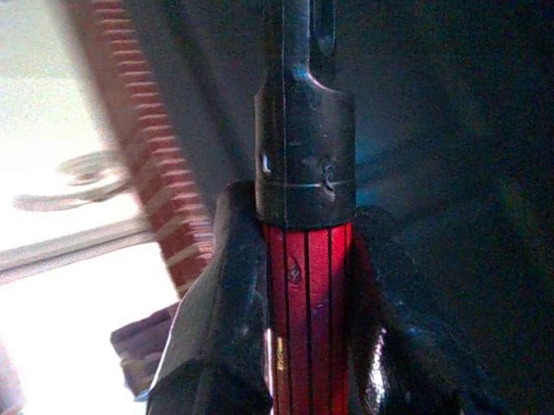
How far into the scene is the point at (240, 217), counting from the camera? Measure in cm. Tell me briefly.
The point at (240, 217) sits 8.0 centimetres from the camera.
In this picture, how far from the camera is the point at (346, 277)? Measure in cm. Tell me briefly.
The point at (346, 277) appears at a camera distance of 7.5 centimetres.
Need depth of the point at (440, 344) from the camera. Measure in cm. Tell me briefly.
The point at (440, 344) appears at a camera distance of 5.6 centimetres.
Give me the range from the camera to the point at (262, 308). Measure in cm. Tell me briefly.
The estimated depth of the point at (262, 308) from the camera is 6.3 centimetres.
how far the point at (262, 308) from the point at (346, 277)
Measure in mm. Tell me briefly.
distance from the point at (262, 308) to the point at (346, 277) is roughly 22 millimetres
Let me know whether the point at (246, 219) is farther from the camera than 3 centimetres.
Yep.
